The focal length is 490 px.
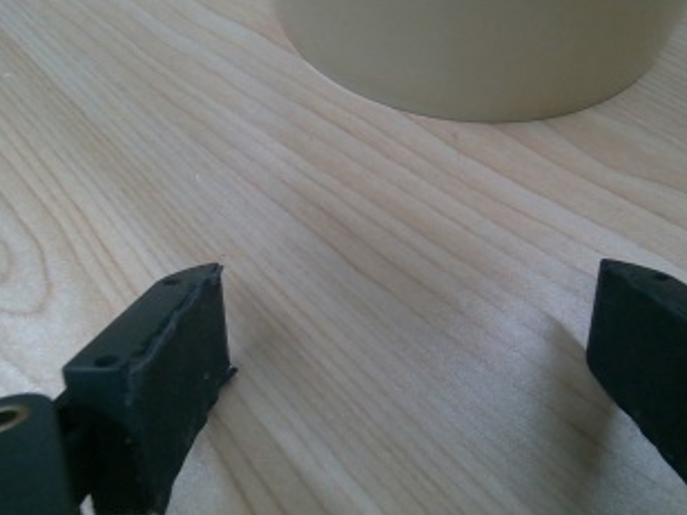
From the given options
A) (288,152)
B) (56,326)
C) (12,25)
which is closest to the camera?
(56,326)

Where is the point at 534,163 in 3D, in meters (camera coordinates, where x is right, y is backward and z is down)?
(0.051, -0.127, -0.025)

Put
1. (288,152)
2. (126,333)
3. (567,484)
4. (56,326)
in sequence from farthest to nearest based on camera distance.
(288,152) → (56,326) → (567,484) → (126,333)

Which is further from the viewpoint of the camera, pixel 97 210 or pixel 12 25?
pixel 12 25

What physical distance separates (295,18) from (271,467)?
0.396ft

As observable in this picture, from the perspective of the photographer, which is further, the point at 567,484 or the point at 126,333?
the point at 567,484

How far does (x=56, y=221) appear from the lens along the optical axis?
12.3cm

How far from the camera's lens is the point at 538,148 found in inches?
5.08

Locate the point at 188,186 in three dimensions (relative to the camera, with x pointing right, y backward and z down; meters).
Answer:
(-0.040, -0.127, -0.019)

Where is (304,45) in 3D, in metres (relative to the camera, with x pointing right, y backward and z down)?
(-0.012, -0.146, -0.064)

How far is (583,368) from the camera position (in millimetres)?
100

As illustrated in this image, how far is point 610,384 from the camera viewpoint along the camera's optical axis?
85 millimetres

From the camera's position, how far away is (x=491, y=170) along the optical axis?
126 millimetres

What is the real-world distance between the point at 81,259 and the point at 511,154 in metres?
0.112

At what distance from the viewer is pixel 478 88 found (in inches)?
4.87

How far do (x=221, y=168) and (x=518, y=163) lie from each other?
7.9cm

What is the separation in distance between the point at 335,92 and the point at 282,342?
7.7cm

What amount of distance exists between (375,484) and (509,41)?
0.332ft

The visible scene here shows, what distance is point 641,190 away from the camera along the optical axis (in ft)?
0.397

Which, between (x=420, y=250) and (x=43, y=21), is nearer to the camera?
(x=420, y=250)

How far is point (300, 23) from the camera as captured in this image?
0.140 metres

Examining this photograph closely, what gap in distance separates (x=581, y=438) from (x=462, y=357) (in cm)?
2.7

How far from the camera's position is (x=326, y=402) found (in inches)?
3.89
